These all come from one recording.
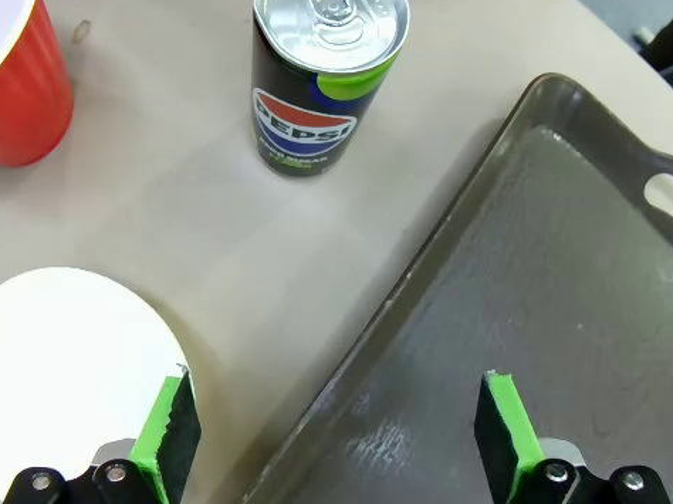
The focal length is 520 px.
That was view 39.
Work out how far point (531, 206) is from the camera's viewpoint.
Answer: Somewhere near 275 millimetres.
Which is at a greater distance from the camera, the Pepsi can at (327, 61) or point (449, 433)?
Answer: Point (449, 433), I'd say.
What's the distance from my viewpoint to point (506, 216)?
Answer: I'd estimate 272 millimetres.
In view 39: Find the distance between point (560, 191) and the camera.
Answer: Looks like 280 millimetres.
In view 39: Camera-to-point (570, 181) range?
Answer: Looks like 282 millimetres.
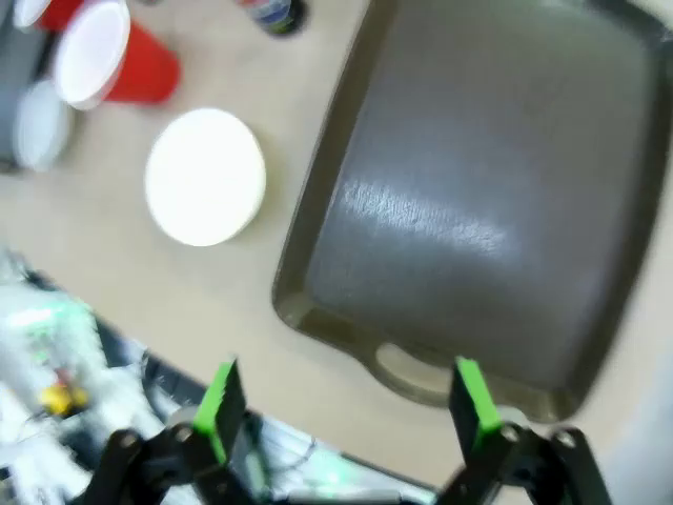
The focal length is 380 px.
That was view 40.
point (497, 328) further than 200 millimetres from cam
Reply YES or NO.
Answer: YES
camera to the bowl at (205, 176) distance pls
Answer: Its depth is about 339 millimetres.
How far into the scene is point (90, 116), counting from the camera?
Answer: It's roughly 394 millimetres from the lens.
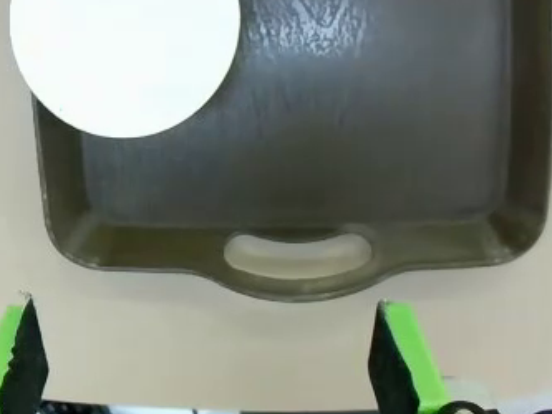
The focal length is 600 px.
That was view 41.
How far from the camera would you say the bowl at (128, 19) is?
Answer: Estimated at 265 millimetres.
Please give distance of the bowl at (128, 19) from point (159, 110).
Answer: Just about 46 millimetres.
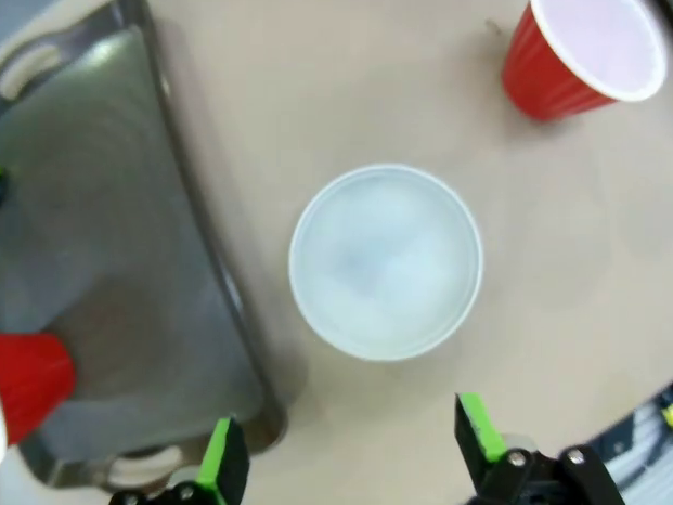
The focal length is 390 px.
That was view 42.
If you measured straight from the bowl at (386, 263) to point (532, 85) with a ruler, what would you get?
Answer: Roughly 162 millimetres.
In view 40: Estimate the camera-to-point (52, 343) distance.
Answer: Its depth is about 654 millimetres.
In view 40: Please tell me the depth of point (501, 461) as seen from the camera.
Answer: Estimated at 78 millimetres.
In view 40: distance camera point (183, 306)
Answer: 384 millimetres or so.
